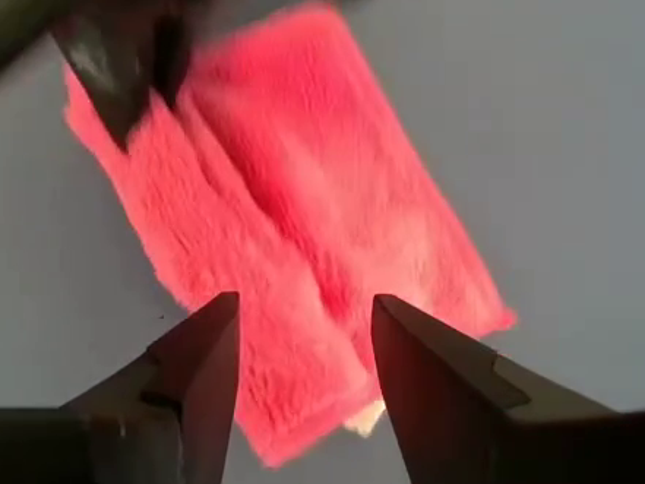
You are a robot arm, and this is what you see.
fingertips → the bright pink terry towel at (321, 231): 9 cm.
